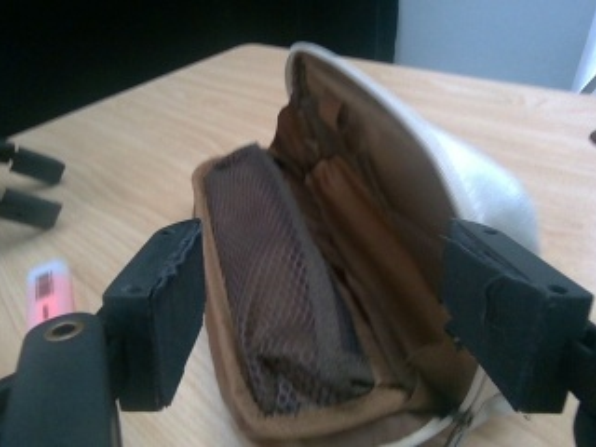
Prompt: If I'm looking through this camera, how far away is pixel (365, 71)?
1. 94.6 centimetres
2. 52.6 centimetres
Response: 2

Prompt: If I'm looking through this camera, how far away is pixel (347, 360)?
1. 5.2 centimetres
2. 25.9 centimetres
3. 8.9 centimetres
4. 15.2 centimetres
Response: 4

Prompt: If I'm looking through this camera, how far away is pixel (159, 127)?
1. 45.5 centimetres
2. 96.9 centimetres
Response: 1

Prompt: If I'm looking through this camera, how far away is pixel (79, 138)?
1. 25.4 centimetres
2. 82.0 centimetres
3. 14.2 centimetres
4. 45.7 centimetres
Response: 4

